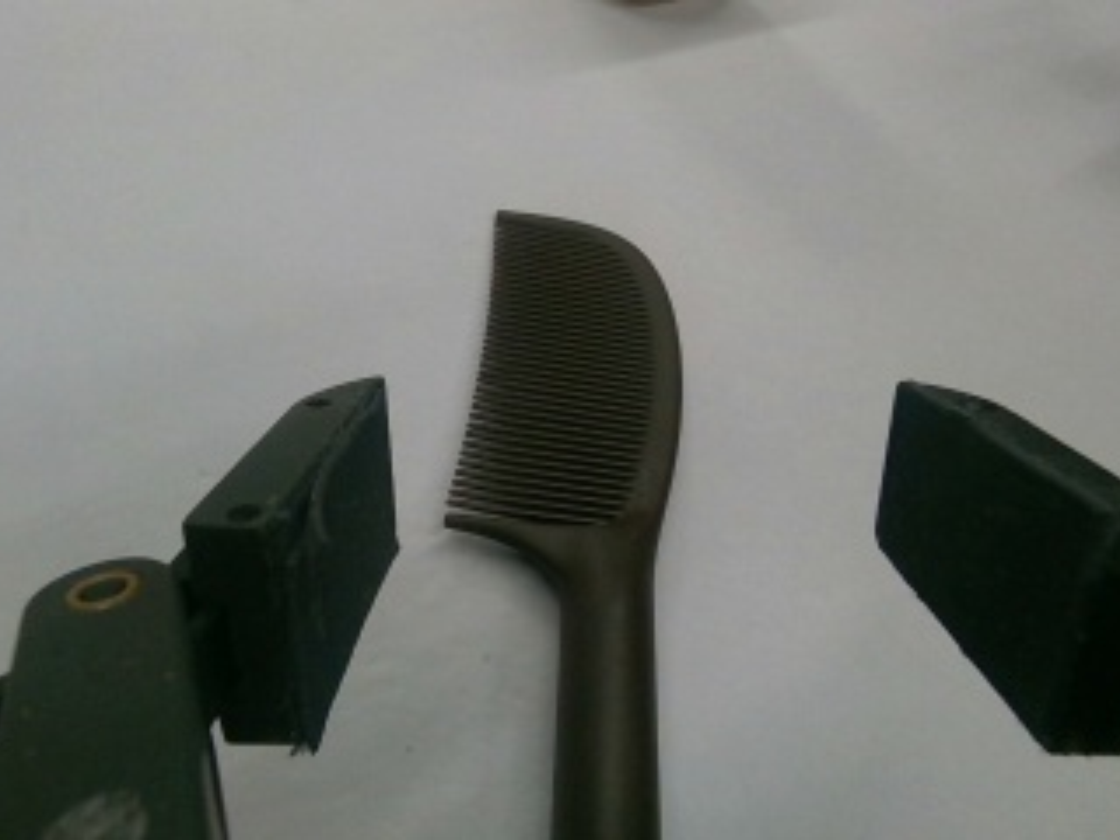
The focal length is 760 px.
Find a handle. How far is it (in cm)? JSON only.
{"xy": [607, 687], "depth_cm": 13.9}
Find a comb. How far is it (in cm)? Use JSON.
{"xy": [561, 481], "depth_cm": 16.7}
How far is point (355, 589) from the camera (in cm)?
8.6
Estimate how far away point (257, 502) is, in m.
0.070
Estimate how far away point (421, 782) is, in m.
0.135
